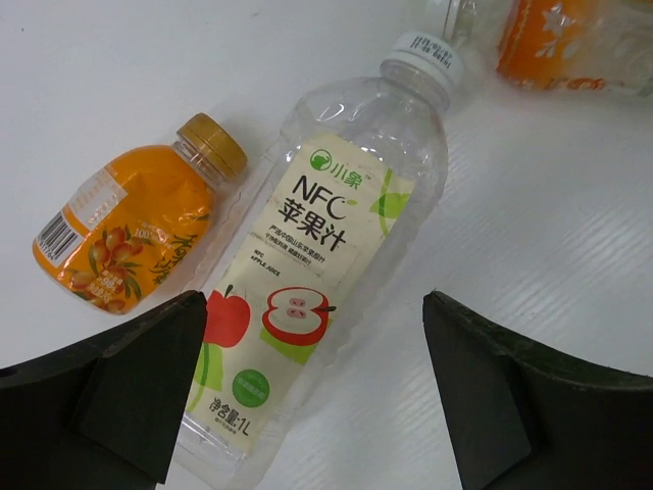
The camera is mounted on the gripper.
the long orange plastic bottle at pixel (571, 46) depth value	7.1 inches.
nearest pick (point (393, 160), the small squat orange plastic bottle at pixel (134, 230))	Point (393, 160).
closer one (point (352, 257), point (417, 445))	Point (352, 257).
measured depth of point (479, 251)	9.2 inches.
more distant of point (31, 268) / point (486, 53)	Point (31, 268).
